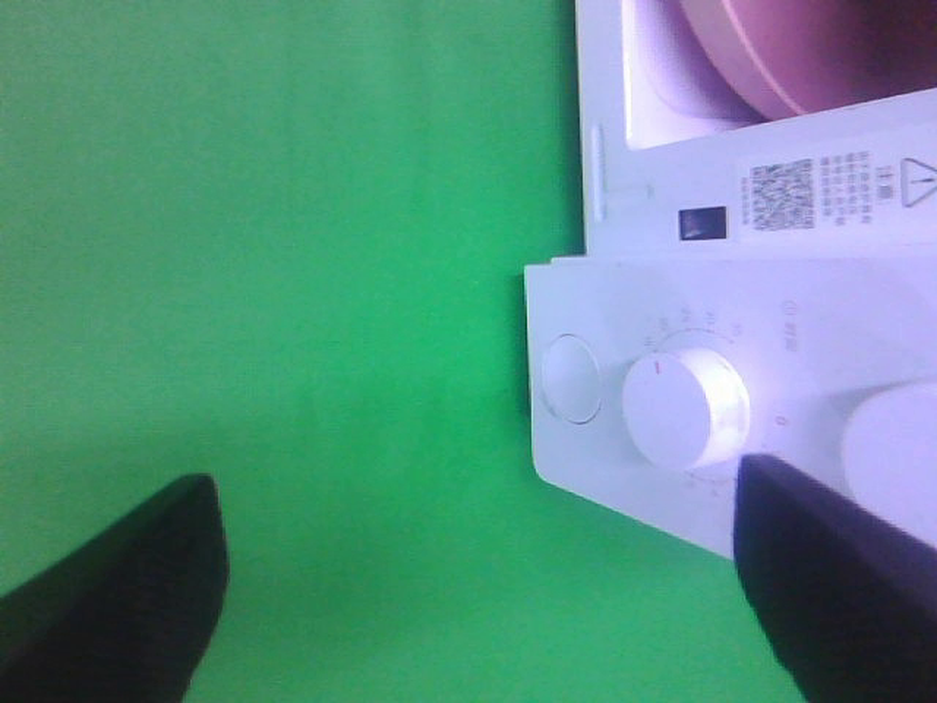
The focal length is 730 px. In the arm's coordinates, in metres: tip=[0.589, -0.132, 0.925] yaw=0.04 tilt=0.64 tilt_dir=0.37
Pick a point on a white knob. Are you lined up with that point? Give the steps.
White knob: pixel (687, 409)
Spot straight below the gripper: (196, 356)
Error right in the image ≈ 0.105 m
Error up in the image ≈ -0.007 m
Image right, in the arm's axes = (cos(yaw), sin(yaw)) = (cos(0.04), sin(0.04)) = (0.999, 0.040)
Image up, in the arm's axes = (-sin(yaw), cos(yaw)) = (-0.040, 0.999)
Move = error right × image right + error up × image up = 0.105 × (0.999, 0.040) + (-0.007) × (-0.040, 0.999) = (0.105, -0.003) m
Goal = tip + move = (0.589, -0.132) + (0.105, -0.003) = (0.694, -0.135) m
Length of the move = √(0.105² + (-0.003)²) = 0.105 m
Lined up (within 0.02 m)? 0.105 ≥ 0.02, so no
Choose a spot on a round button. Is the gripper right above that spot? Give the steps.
Round button: pixel (571, 378)
Spot straight below the gripper: (196, 356)
Error right in the image ≈ 0.119 m
Error up in the image ≈ -0.013 m
Image right, in the arm's axes = (cos(yaw), sin(yaw)) = (cos(0.04), sin(0.04)) = (0.999, 0.040)
Image up, in the arm's axes = (-sin(yaw), cos(yaw)) = (-0.040, 0.999)
Move = error right × image right + error up × image up = 0.119 × (0.999, 0.040) + (-0.013) × (-0.040, 0.999) = (0.119, -0.008) m
Goal = tip + move = (0.589, -0.132) + (0.119, -0.008) = (0.708, -0.140) m
Length of the move = √(0.119² + (-0.008)²) = 0.119 m
Lined up (within 0.02 m)? 0.119 ≥ 0.02, so no
